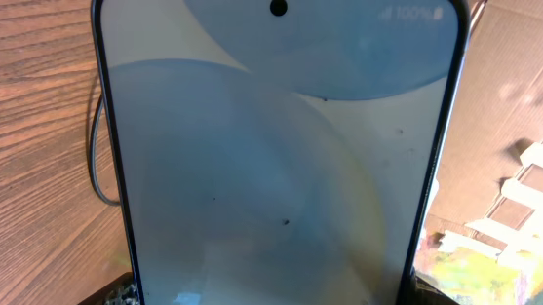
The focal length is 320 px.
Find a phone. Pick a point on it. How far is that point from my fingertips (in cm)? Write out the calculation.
Where the fingertips would meet: pixel (271, 288), depth ≈ 9.5 cm
Phone: pixel (279, 97), depth ≈ 7.0 cm
Ahead = object depth - fingertip depth = 7.0 - 9.5 = -2.5 cm
Right of the fingertips ≈ 0.2 cm
Down from the fingertips ≈ -5.1 cm
Straight-line distance = √(ahead² + right² + down²) = √((-2.5)² + 0.2² + (-5.1)²) = 5.7 cm
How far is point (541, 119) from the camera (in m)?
0.789
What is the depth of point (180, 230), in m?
0.082
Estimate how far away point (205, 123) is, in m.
0.072
